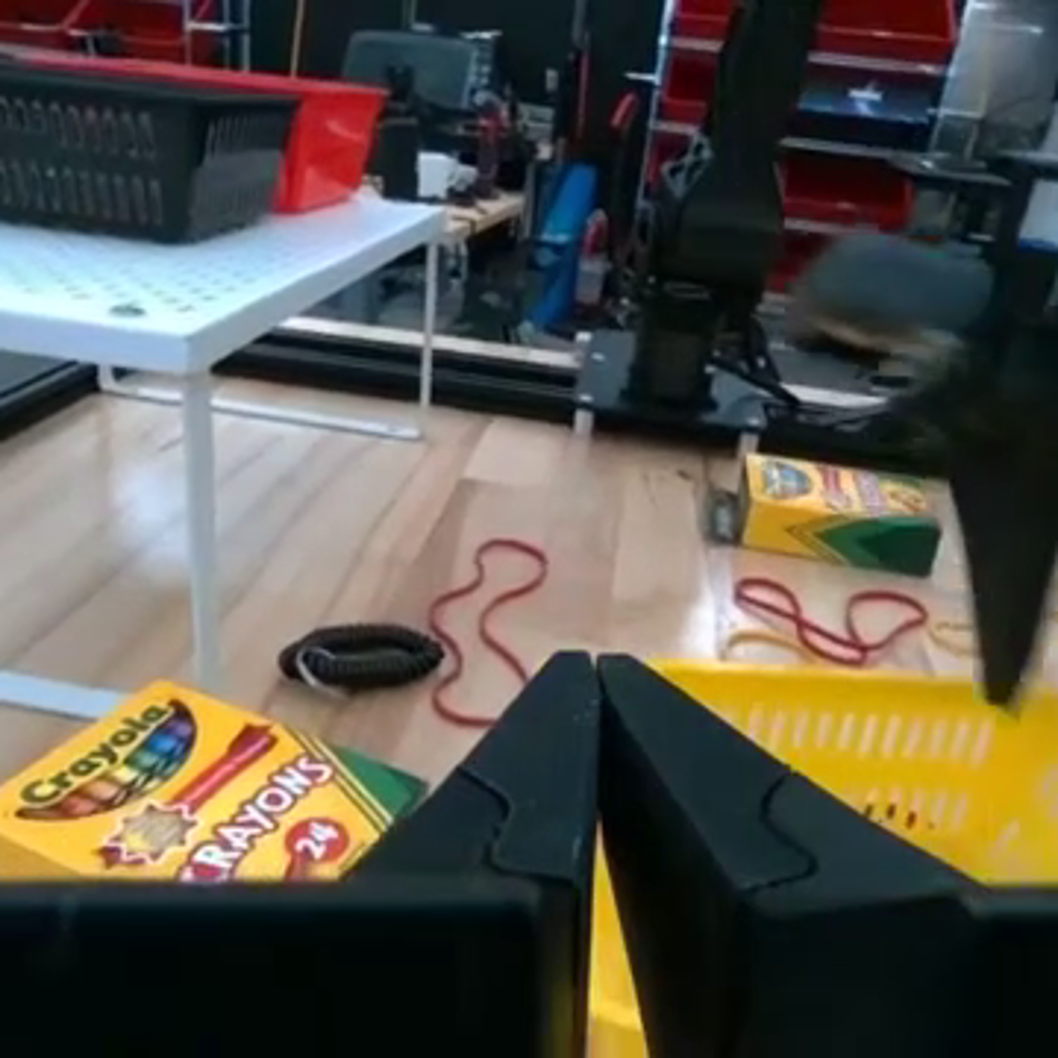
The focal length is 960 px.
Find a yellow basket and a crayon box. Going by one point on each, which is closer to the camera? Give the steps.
Yellow basket: pixel (1003, 789), depth ~ 28.7 cm
Crayon box: pixel (192, 794), depth ~ 25.2 cm
Depths: 25.2 < 28.7
Answer: crayon box
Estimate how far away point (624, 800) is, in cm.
8.8
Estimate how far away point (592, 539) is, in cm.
48.3
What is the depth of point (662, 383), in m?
0.622
